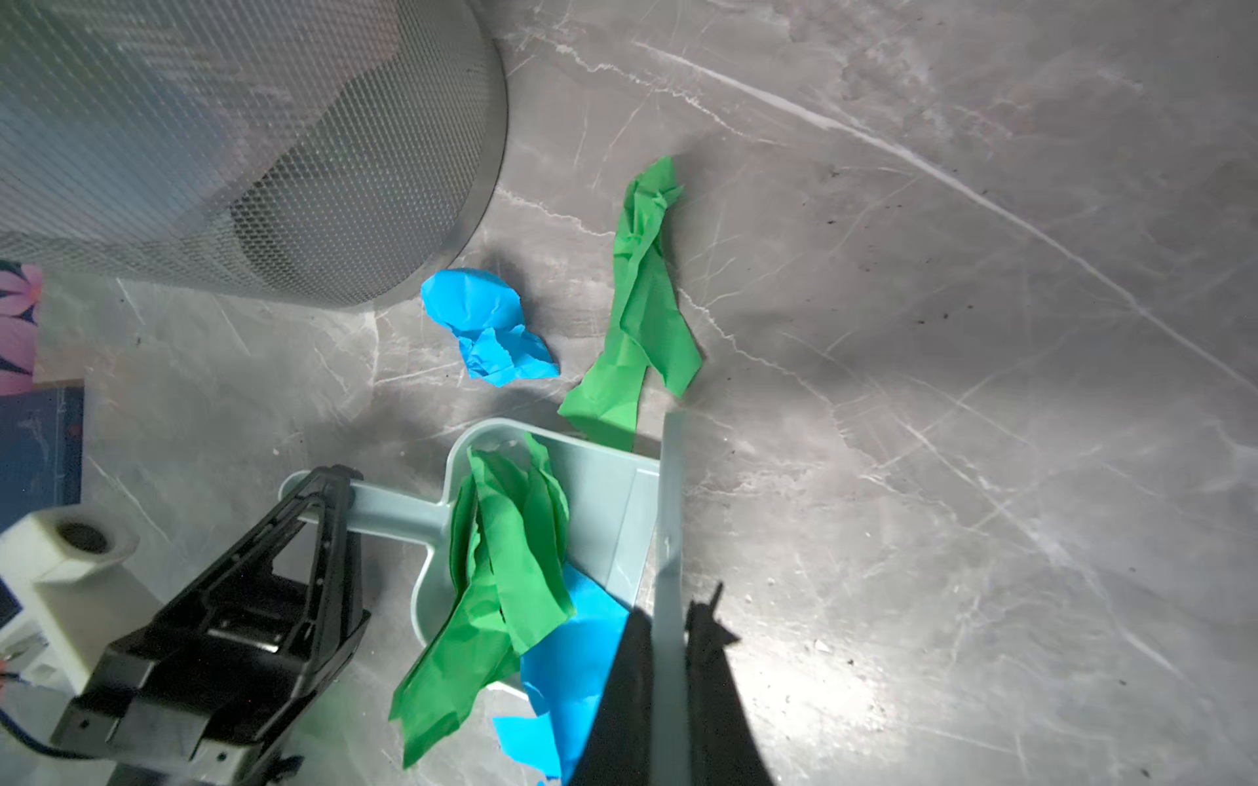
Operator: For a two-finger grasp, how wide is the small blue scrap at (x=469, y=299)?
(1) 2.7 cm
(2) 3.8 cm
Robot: (2) 3.8 cm
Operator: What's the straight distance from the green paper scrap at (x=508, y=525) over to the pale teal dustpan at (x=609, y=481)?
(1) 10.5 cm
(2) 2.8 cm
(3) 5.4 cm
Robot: (3) 5.4 cm
